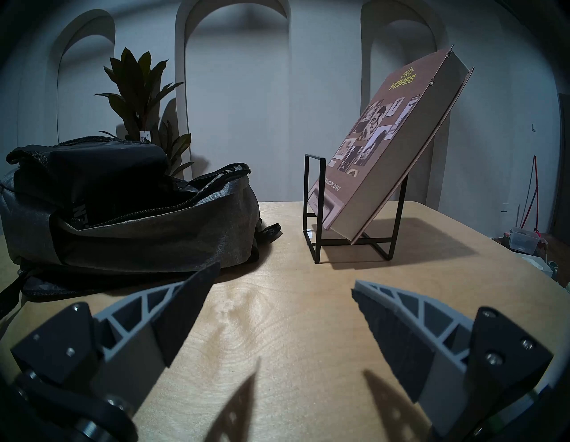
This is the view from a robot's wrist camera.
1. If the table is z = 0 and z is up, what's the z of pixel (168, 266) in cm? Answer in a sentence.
Its height is 3.0 centimetres.
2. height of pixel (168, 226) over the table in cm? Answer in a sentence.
It's 7.7 centimetres up.
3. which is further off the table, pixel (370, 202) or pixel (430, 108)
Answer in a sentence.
It's pixel (430, 108).
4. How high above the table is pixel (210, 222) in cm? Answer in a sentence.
It's 7.6 centimetres up.
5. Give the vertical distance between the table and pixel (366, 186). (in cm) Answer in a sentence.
Its height is 11.0 centimetres.
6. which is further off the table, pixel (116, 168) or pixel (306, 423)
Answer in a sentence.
It's pixel (116, 168).
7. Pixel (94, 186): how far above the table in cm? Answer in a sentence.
It's 11.9 centimetres up.
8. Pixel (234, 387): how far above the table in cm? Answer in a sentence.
Its height is 0.0 centimetres.
